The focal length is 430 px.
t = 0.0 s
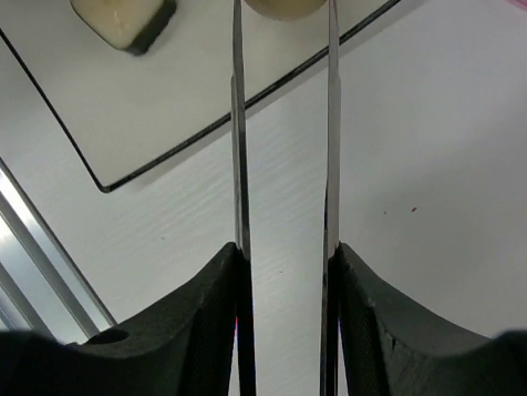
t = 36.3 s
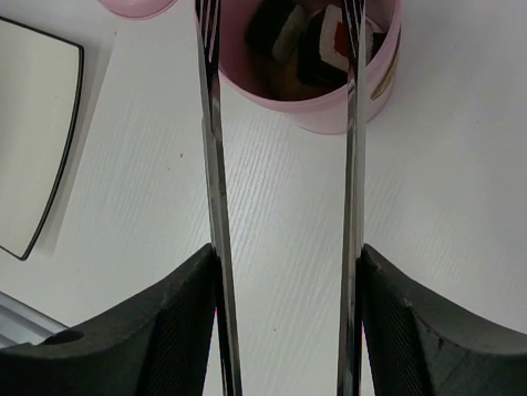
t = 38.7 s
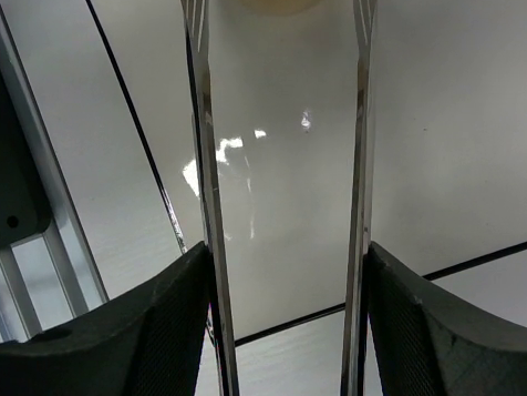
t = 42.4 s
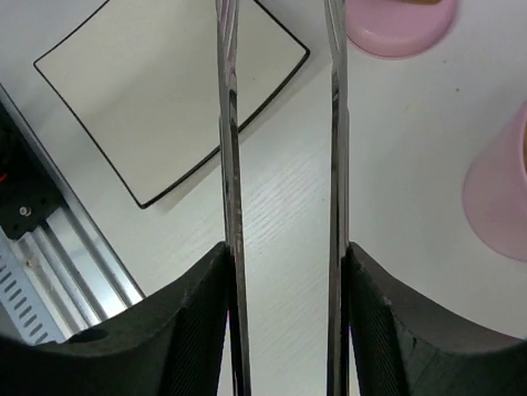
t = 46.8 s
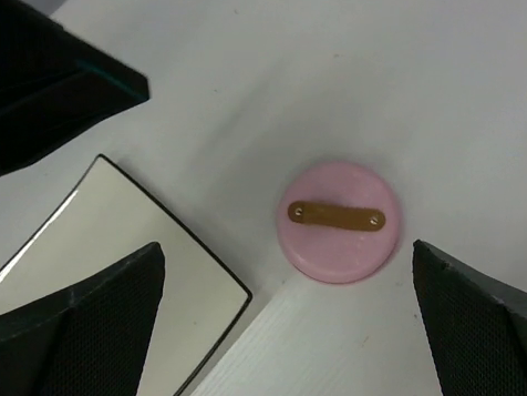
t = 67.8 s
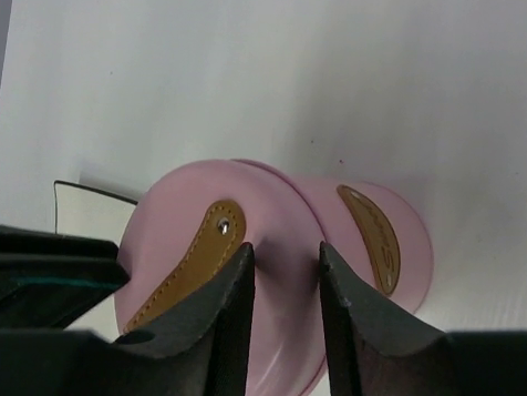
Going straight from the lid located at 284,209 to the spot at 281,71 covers 21.5cm.
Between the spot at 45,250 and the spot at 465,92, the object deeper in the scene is the spot at 465,92.
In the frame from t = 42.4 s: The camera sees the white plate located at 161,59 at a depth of 44.5cm.
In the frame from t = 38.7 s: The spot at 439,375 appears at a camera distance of 7.3cm.
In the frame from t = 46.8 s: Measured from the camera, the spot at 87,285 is 10.9cm away.
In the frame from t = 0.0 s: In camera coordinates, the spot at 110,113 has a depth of 26.0cm.
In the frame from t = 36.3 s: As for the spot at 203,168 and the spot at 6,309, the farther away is the spot at 6,309.
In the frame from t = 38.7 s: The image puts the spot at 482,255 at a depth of 18.2cm.
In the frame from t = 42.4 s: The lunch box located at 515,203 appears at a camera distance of 23.4cm.
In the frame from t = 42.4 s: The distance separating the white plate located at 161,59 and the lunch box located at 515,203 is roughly 35.4cm.
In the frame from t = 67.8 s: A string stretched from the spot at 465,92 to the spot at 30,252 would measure 25.1cm.
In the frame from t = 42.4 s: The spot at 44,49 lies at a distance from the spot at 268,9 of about 26.1cm.
